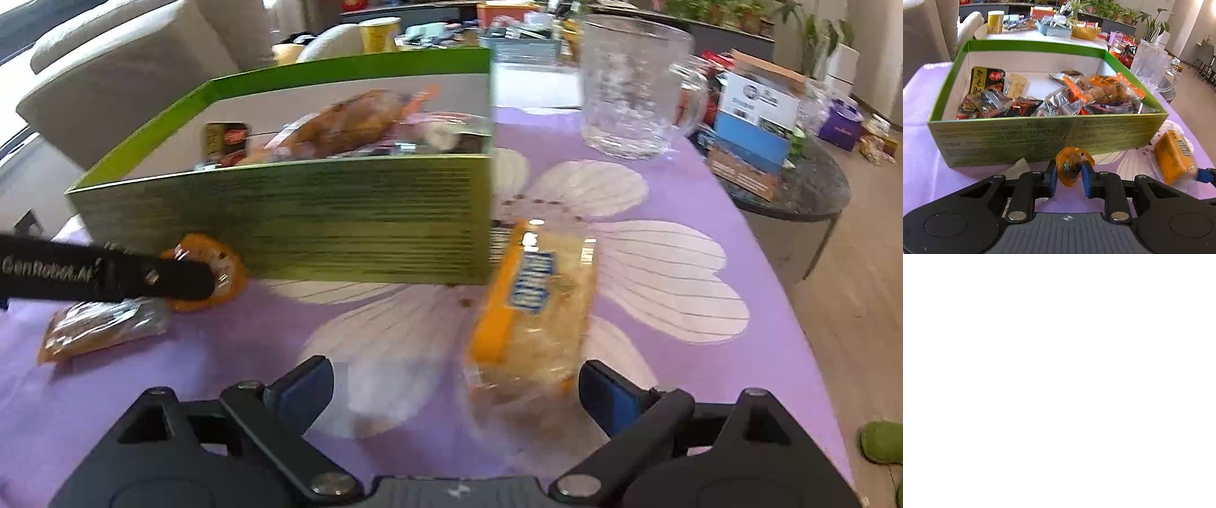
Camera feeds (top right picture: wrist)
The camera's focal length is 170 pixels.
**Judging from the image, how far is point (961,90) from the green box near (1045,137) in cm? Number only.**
16.4

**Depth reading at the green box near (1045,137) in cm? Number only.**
16.8

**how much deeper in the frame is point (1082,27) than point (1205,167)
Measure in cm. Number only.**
62.8

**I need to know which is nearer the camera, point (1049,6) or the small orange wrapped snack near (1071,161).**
small orange wrapped snack near (1071,161)

